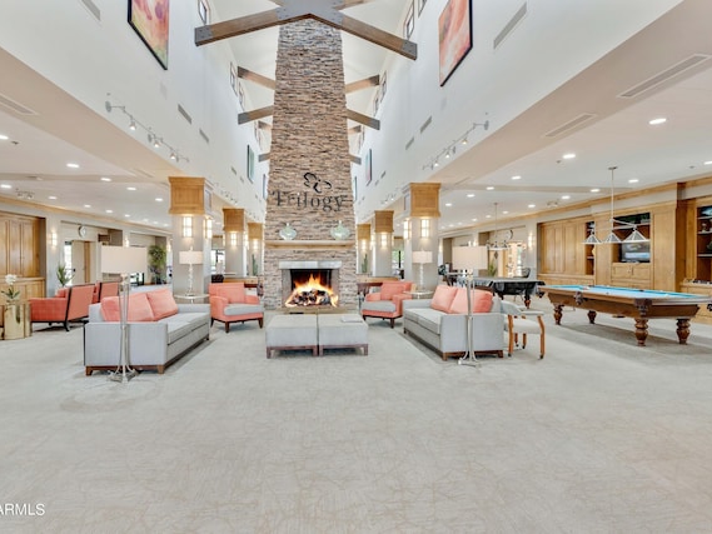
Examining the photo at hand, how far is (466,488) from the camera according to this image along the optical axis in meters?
2.30

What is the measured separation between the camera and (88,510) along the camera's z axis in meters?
2.09

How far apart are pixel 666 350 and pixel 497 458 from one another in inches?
189

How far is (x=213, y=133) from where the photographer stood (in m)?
9.78

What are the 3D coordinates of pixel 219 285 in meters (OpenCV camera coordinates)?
(-2.87, 0.40, 8.14)

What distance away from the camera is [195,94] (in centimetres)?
833

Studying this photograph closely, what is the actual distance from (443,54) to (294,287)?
5.93m

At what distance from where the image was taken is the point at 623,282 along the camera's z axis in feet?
36.2

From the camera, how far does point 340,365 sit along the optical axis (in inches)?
195

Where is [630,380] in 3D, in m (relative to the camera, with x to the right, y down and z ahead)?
(3.07, 1.27, 4.34)

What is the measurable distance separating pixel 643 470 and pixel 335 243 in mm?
7410

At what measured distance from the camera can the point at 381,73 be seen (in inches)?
516

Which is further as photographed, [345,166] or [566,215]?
[566,215]

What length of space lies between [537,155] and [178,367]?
263 inches

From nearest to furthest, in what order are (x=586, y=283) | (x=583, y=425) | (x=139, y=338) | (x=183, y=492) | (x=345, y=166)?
(x=183, y=492)
(x=583, y=425)
(x=139, y=338)
(x=345, y=166)
(x=586, y=283)

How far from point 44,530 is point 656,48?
17.5 ft

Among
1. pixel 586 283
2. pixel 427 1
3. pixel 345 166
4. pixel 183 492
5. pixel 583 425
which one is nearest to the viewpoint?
pixel 183 492

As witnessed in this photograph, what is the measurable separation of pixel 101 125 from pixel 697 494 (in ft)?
22.5

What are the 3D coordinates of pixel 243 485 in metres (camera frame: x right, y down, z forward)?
(-0.68, 1.31, 2.32)

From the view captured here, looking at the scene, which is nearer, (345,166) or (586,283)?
(345,166)

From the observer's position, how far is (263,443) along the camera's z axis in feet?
9.36

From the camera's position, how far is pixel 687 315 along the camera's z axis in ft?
19.4
